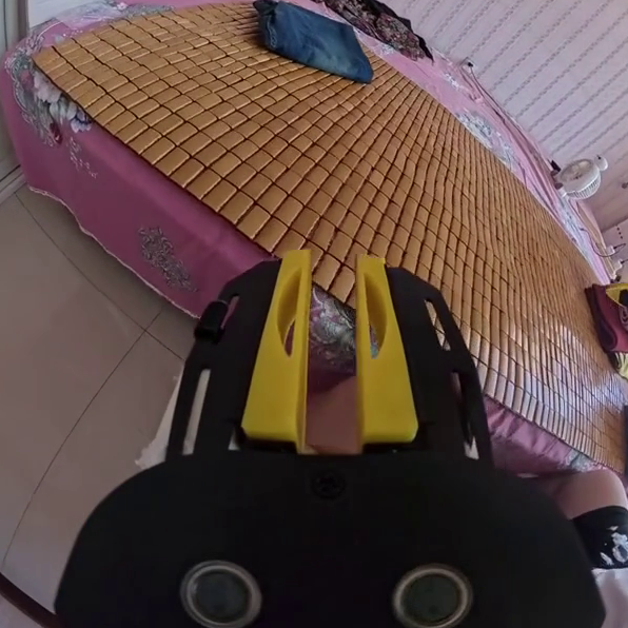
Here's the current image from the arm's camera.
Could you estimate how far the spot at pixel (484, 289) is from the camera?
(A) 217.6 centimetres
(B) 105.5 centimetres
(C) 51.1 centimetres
(C)
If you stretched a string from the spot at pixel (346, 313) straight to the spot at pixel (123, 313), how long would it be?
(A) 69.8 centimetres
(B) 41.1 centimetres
(A)
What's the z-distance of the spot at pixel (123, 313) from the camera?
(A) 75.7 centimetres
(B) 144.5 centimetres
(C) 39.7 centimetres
(A)
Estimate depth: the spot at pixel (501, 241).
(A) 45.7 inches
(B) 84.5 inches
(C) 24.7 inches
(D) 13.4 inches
(C)
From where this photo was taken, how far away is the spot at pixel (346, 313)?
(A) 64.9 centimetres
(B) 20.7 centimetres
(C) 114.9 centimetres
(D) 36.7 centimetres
(D)
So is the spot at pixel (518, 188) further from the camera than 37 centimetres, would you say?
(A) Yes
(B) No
(A)
